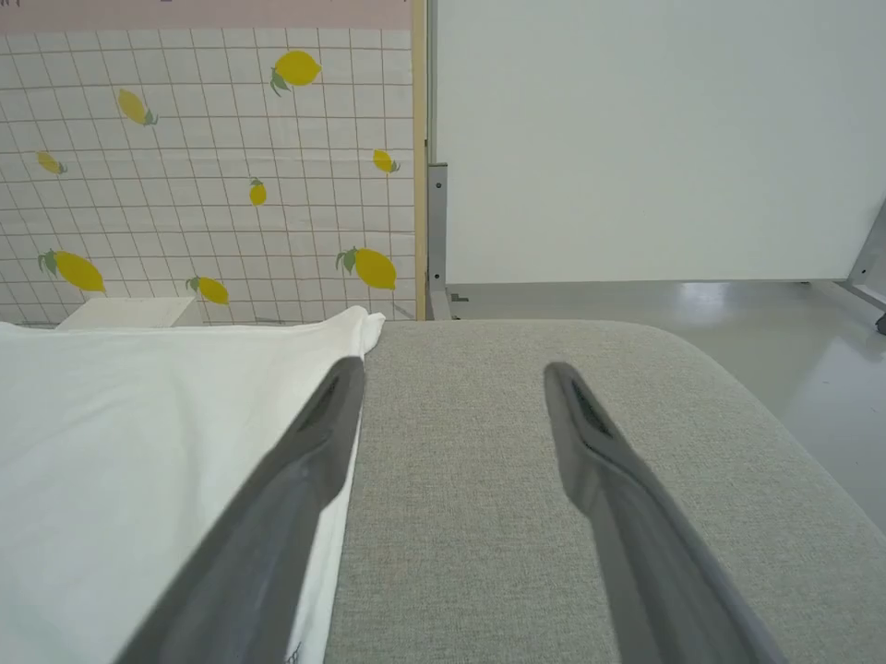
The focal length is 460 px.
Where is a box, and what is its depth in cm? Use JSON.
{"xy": [127, 313], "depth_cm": 88.4}
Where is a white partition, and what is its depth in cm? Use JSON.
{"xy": [677, 137], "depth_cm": 96.7}
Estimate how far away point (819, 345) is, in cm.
105.3
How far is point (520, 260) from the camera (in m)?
1.106
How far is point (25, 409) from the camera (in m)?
0.316
